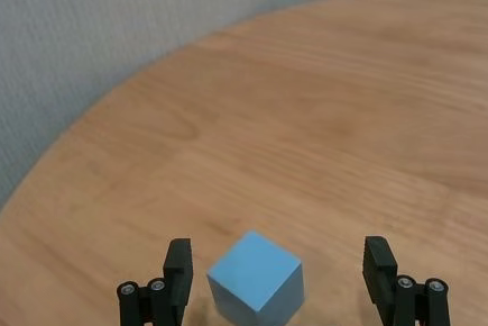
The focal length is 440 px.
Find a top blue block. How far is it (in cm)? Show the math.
Position in the image: (254, 269)
Opposite edges: (232, 292), (275, 244)
Size in pixels = √((275 − 232)² + (292 − 244)²) = 64 px
Actual size ≈ 2.8 cm
Distance from the camera = focal length × actual size / size in pixels = 440 × 2.8 / 64 = 19.2 cm
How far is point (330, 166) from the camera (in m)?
0.28
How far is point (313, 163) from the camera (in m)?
0.28
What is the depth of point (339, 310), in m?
0.20
